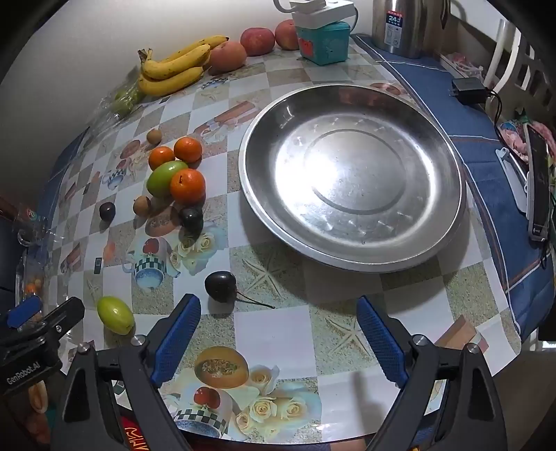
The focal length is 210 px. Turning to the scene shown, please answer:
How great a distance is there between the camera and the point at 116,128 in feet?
1.114

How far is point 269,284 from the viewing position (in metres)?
0.184

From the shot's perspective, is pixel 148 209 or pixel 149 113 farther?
pixel 149 113

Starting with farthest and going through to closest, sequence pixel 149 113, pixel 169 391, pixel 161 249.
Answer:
pixel 149 113 > pixel 161 249 > pixel 169 391

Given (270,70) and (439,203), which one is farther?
(270,70)

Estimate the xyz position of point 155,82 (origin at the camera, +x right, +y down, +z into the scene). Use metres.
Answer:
(-0.261, -0.339, 0.310)

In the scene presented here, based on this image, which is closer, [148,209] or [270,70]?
[148,209]

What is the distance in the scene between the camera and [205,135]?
260mm

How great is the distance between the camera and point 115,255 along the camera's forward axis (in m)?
0.226

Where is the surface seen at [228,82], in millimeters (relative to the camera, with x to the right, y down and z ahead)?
(-87, -281, 300)

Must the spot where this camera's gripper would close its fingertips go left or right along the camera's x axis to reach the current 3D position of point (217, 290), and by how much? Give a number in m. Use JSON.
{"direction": "left", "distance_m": 0.051}

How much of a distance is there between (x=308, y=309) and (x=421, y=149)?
0.726 ft

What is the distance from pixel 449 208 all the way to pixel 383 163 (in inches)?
3.46

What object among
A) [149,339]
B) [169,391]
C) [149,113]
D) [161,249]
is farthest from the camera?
[149,113]

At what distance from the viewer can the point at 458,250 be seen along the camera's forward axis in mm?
159

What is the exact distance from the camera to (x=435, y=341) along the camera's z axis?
5.26 inches

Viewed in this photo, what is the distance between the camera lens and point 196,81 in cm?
32.9

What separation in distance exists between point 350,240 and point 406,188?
0.291 feet

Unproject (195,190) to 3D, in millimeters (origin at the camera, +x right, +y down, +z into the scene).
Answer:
(-84, -49, 204)

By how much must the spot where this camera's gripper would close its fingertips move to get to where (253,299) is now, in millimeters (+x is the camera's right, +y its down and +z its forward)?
(-22, 17, 53)

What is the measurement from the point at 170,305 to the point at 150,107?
40.3cm

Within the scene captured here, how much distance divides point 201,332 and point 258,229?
0.375 feet

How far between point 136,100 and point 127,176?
265 millimetres

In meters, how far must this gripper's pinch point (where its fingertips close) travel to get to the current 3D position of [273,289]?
0.054

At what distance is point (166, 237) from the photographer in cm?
21.9

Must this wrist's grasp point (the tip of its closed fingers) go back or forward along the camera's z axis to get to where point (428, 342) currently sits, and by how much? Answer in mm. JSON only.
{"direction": "back", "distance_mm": 66}

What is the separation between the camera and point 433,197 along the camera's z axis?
0.176m
